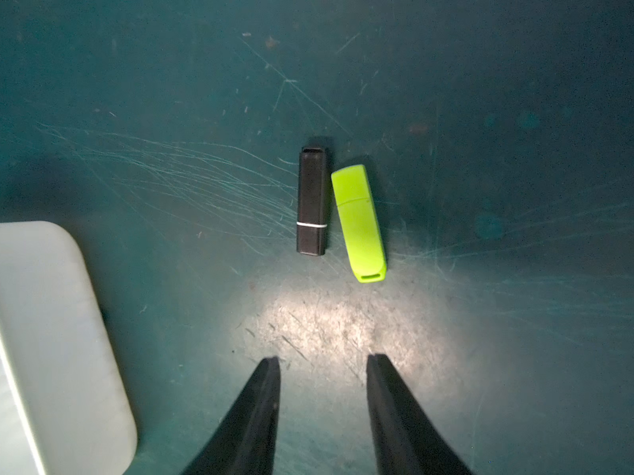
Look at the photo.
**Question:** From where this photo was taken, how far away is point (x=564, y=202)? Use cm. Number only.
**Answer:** 11.8

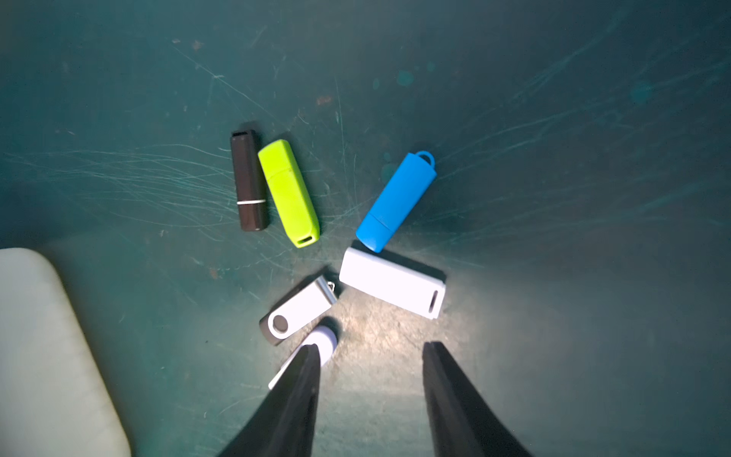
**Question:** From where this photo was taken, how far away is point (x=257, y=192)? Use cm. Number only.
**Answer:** 15.7

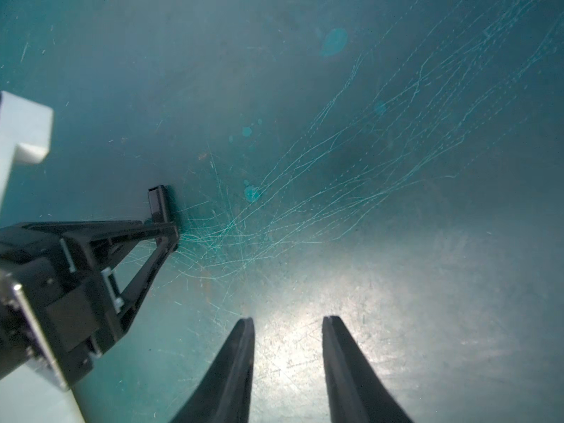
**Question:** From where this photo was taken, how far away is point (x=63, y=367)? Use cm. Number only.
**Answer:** 12.0

